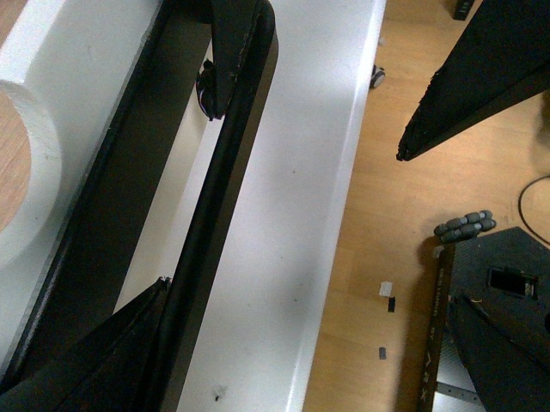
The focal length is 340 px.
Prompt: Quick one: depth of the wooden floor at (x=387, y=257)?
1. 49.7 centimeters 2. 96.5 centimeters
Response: 2.

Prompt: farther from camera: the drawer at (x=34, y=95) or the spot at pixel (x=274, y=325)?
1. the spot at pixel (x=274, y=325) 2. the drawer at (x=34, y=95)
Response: 1.

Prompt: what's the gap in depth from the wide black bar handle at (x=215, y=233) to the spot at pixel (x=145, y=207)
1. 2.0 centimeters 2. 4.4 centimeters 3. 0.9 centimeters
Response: 1.

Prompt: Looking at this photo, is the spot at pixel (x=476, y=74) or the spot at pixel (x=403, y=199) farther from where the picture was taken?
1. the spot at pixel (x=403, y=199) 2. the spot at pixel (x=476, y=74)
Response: 1.

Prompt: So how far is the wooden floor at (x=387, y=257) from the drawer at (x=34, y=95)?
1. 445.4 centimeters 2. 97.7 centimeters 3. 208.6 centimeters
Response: 2.

